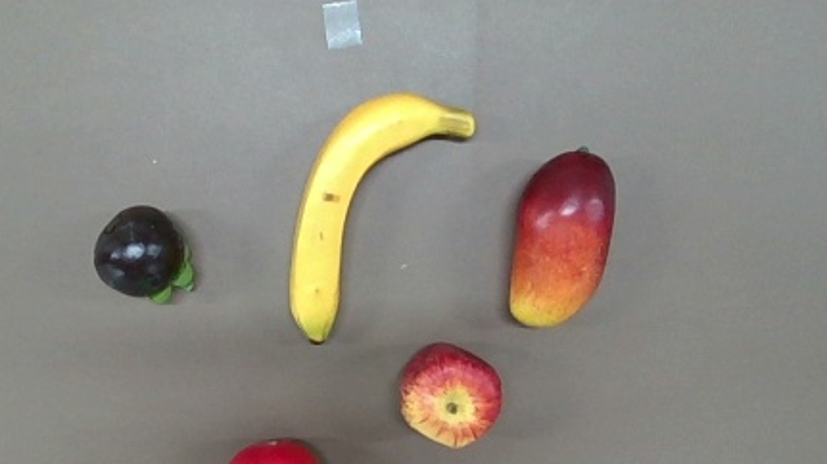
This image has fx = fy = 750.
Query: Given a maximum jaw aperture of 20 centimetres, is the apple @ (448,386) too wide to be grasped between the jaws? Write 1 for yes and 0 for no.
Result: 0
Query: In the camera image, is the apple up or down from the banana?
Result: down
